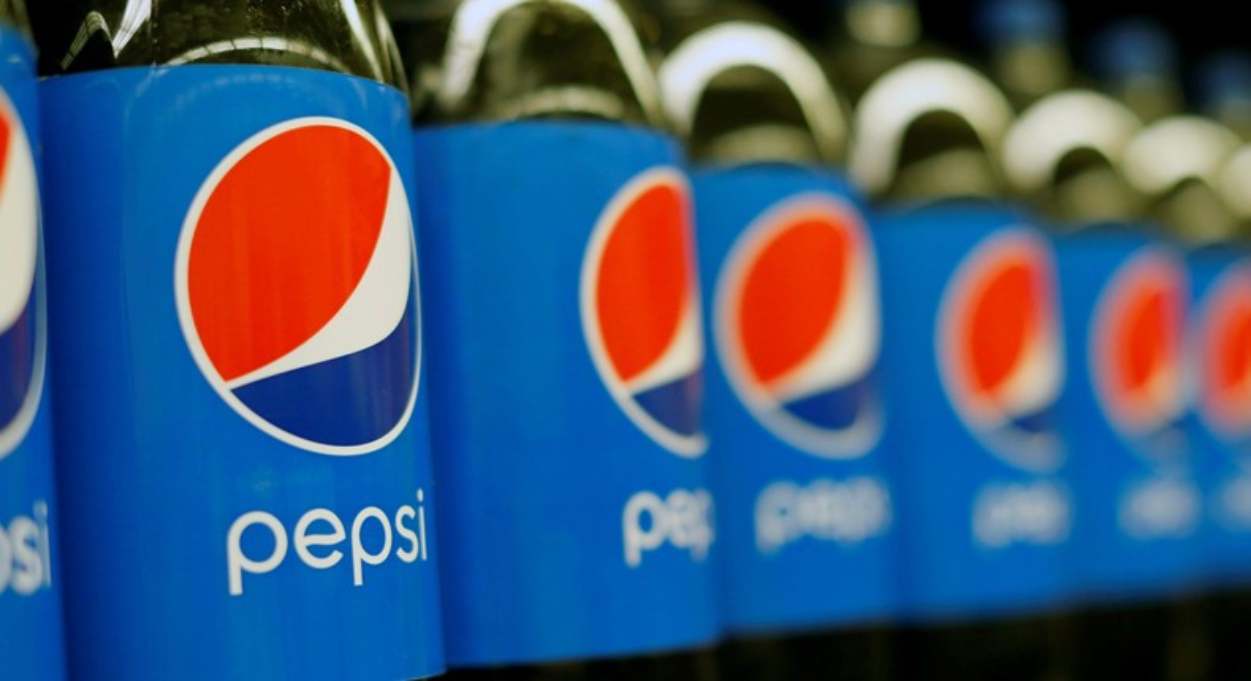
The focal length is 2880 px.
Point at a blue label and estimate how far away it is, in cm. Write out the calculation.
Pixel: (564, 393)
Endpoints: (540, 122), (583, 654)
Size in the image = sqrt((583 - 540)^2 + (654 - 122)^2) = 534 px
Physical size: about 12.0 cm
Distance = focal length * physical size / size in the image = 2880 * 12.0 / 534 = 64.7 cm
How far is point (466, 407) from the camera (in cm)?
64.2
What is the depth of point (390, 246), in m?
0.587
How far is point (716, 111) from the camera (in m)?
0.749
